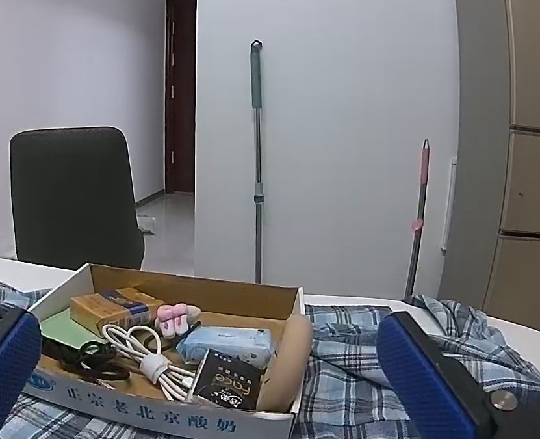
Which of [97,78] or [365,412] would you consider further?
[97,78]

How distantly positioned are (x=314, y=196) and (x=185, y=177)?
3.048m

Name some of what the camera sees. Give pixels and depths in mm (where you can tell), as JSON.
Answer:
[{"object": "blue tissue pack", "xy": [231, 342], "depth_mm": 330}, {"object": "pink soft toy", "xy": [175, 317], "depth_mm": 363}, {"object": "shallow cardboard box", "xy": [169, 417], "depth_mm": 243}, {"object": "white cable", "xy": [153, 358]}, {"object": "dark chair", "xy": [75, 205], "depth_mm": 1045}]

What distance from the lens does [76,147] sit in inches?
38.98

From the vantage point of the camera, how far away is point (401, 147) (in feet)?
4.409

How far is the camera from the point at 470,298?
106.9 cm

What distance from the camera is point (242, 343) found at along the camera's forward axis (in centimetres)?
33.2

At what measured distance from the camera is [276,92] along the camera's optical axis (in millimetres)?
1361

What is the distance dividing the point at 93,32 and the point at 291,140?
87.37 inches

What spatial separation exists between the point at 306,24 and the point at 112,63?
2333mm

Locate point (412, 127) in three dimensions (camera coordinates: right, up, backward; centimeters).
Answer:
(50.9, 31.1, -132.0)

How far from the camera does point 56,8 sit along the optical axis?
6.991ft

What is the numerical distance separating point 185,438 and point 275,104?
4.117 feet

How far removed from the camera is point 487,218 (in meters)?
0.995

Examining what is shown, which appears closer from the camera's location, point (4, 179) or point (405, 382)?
point (405, 382)

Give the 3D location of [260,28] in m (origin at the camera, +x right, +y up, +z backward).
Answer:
(-0.015, 0.676, -1.309)

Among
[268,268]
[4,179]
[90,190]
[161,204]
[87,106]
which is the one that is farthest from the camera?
[161,204]

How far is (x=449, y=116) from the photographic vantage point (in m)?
1.287
